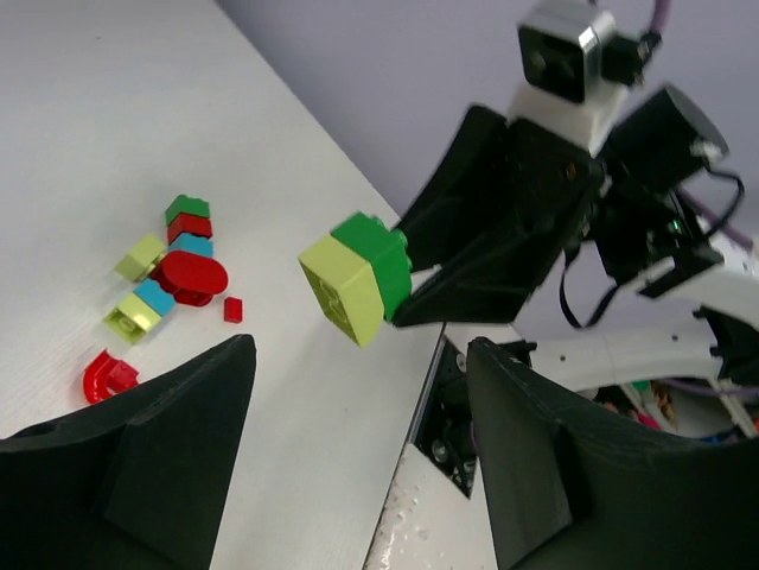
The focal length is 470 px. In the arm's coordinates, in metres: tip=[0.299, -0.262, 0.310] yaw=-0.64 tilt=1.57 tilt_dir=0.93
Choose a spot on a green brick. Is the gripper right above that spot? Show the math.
Green brick: pixel (362, 234)
Where the gripper would land: (85, 511)
Error right in the picture ≈ 0.013 m
Error up in the picture ≈ 0.072 m
Picture right, in the arm's axes = (cos(yaw), sin(yaw)) = (cos(-0.64), sin(-0.64)) = (0.802, -0.597)
Picture up, in the arm's axes = (-sin(yaw), cos(yaw)) = (0.597, 0.802)
Move = error right · picture right + error up · picture up = 0.013 · (0.802, -0.597) + 0.072 · (0.597, 0.802) = (0.053, 0.050) m
New position = tip + move = (0.299, -0.262) + (0.053, 0.050) = (0.352, -0.212) m
Distance to move = √(0.053² + 0.050²) = 0.073 m
Lined up (within 0.02 m)? 0.073 ≥ 0.02, so no
